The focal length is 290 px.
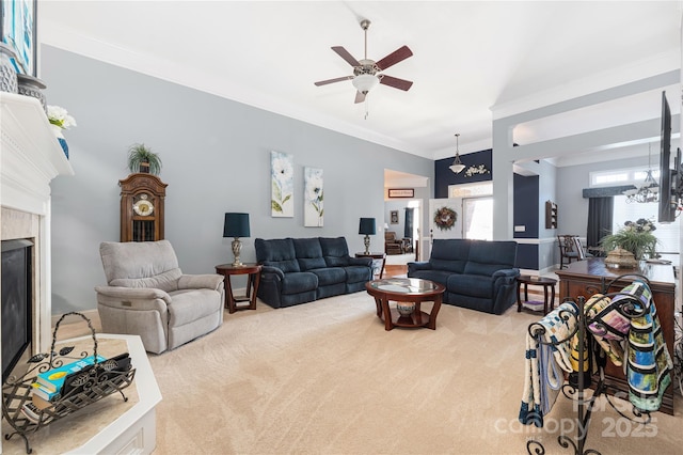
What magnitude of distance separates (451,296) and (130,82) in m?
5.18

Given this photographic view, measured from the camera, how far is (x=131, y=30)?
3.32m

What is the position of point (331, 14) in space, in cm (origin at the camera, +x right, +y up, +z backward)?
(-10, 216, -299)

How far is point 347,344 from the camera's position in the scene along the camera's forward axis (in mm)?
2873

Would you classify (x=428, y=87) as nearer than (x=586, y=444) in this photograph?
No

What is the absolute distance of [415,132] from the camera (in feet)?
22.1

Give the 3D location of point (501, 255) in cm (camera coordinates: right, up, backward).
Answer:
(232, -41, -428)

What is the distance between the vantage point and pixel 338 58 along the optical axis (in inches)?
147

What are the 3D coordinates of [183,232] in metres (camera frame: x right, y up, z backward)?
(-2.24, -0.07, -4.16)

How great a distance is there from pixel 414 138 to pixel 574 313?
6232mm

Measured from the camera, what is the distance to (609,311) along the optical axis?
1.40m

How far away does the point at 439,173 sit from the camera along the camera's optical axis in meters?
8.40

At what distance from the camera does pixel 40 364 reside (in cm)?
148

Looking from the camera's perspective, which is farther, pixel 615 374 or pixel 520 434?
pixel 615 374

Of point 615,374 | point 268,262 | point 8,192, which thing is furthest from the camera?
point 268,262

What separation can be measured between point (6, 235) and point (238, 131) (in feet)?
12.4

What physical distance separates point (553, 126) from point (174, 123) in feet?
22.4

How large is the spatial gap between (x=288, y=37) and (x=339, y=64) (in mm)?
788

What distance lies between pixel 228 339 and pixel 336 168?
4033mm

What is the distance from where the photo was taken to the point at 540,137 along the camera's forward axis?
666 cm

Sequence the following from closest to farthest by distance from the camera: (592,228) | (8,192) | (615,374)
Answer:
(8,192)
(615,374)
(592,228)

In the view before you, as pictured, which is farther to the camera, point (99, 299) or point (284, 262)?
point (284, 262)

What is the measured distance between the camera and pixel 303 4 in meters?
2.87
